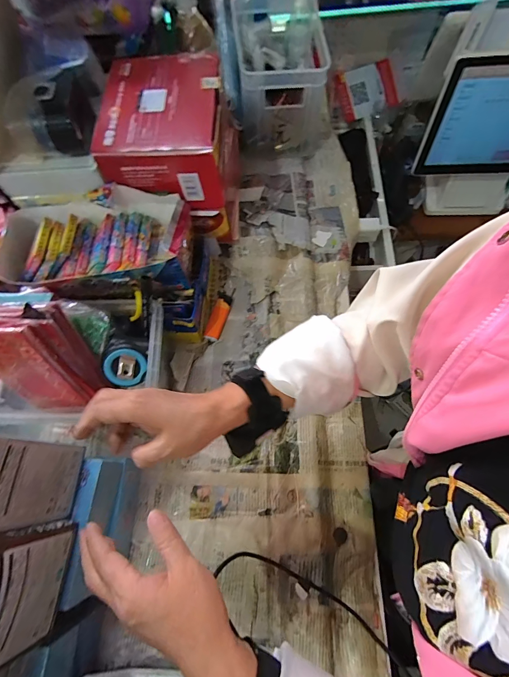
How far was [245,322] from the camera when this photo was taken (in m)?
0.549

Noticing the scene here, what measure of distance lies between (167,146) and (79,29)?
24.8 centimetres

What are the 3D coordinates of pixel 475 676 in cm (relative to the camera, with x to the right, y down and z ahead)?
(13.3, 20.4, 18.2)

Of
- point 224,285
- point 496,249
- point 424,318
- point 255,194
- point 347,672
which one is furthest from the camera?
point 255,194

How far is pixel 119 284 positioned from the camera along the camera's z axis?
1.470 ft

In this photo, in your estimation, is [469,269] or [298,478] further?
[298,478]

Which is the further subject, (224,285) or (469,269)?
(224,285)

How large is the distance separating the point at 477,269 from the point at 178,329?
1.279ft

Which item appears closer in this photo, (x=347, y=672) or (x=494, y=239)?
(x=494, y=239)

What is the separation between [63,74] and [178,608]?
1.827ft

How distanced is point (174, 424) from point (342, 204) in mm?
573

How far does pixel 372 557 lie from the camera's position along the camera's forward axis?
17.04 inches

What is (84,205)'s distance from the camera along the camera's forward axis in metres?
0.478

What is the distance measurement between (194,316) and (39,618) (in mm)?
367

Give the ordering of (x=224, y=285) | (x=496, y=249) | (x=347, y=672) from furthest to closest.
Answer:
(x=224, y=285) → (x=347, y=672) → (x=496, y=249)

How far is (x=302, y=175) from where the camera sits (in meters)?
0.679

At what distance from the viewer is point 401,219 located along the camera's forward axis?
95.8cm

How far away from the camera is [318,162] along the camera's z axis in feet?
2.359

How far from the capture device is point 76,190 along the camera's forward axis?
0.457 m

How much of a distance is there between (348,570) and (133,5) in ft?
2.626

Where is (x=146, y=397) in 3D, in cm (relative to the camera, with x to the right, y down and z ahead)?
(-9.6, 5.5, 29.1)

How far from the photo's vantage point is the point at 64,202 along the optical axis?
1.556ft

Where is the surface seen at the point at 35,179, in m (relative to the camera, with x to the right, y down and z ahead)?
(-0.286, -0.206, 0.447)
